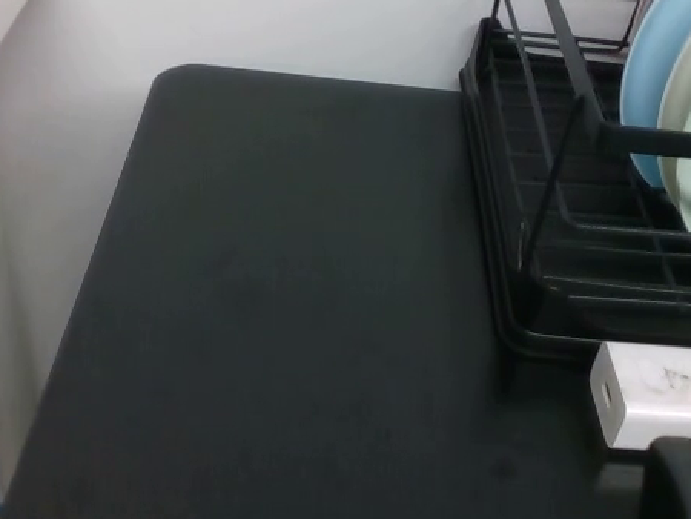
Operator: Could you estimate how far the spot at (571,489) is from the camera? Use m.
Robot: It's 0.409 m away.
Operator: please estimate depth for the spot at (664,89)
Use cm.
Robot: Around 49.7 cm.
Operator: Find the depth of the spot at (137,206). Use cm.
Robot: It's 55.0 cm away.
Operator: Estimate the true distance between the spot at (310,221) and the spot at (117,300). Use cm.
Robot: 13.1 cm
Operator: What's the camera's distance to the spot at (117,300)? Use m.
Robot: 0.480 m, roughly.
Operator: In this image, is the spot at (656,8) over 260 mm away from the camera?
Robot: Yes
